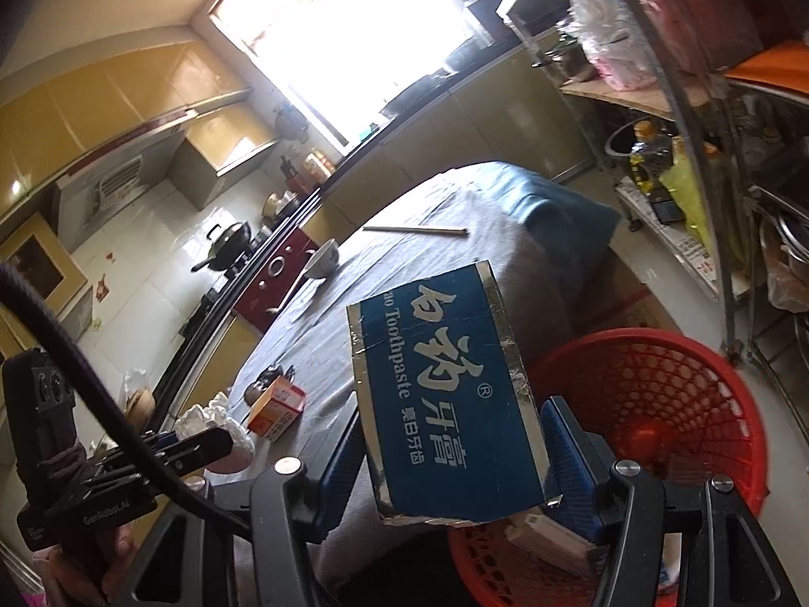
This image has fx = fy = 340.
**Question:** Tell me how wide the blue toothpaste box at (447, 406) is.
**Answer:** Approx. 5.4 centimeters.

